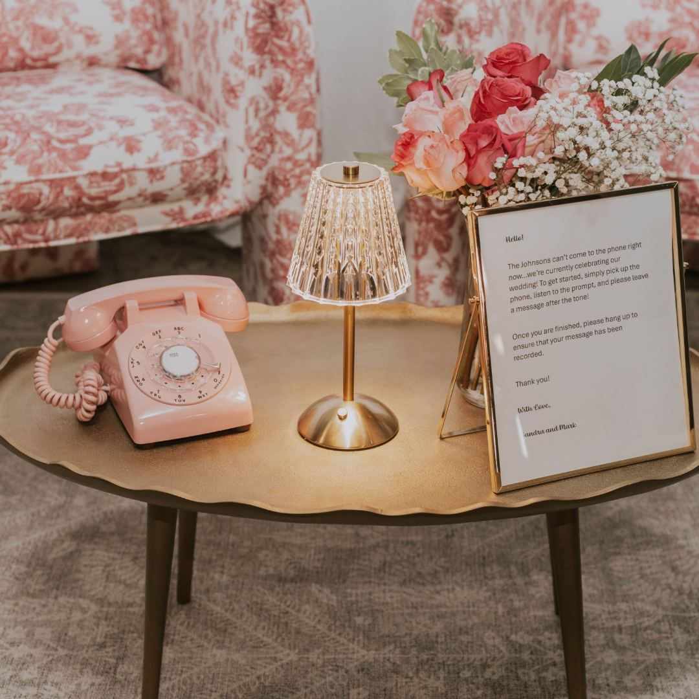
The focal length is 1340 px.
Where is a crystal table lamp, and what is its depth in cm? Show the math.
Location: (349, 279)
Endpoints: (347, 447), (349, 162)
Span in the image = √((349 - 347)² + (447 - 162)²) = 285 px
Actual span ≈ 29.3 cm
Distance = focal length × actual span / span in the image = 1340 × 29.3 / 285 = 137.8 cm
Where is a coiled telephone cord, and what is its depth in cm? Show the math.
Location: (83, 382)
Endpoints: (39, 349), (96, 409)
Span in the image = √((96 - 39)² + (409 - 349)²) = 83 px
Actual span ≈ 9.0 cm
Distance = focal length × actual span / span in the image = 1340 × 9.0 / 83 = 145.3 cm
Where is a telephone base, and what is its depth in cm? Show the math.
Location: (192, 438)
Endpoints: (133, 445), (251, 426)
Span in the image = √((251 - 133)² + (445 - 426)²) = 120 px
Actual span ≈ 12.9 cm
Distance = focal length × actual span / span in the image = 1340 × 12.9 / 120 = 144.1 cm
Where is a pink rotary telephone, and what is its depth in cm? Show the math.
Location: (156, 356)
Endpoints: (41, 350), (235, 360)
Span in the image = √((235 - 41)² + (360 - 350)²) = 194 px
Actual span ≈ 21.6 cm
Distance = focal length × actual span / span in the image = 1340 × 21.6 / 194 = 149.2 cm
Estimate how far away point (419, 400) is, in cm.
153.2
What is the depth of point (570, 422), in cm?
137.8
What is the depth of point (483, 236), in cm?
133.5
